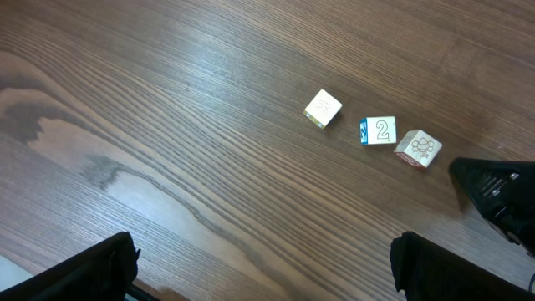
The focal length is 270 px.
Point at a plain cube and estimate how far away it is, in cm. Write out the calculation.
Position in the image: (378, 126)
Edge pixels: (377, 117), (378, 144)
Size in pixels = √((378 - 377)² + (144 - 117)²) = 27 px
True size ≈ 2.9 cm
Distance from the camera = focal length × true size / size in pixels = 270 × 2.9 / 27 = 29.0 cm
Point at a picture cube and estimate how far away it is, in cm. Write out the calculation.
Position in the image: (419, 147)
Edge pixels: (403, 138), (432, 158)
Size in pixels = √((432 - 403)² + (158 - 138)²) = 35 px
True size ≈ 3.6 cm
Distance from the camera = focal length × true size / size in pixels = 270 × 3.6 / 35 = 27.8 cm
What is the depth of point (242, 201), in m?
0.331
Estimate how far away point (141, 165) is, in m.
0.341
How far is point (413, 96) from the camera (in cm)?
31.9
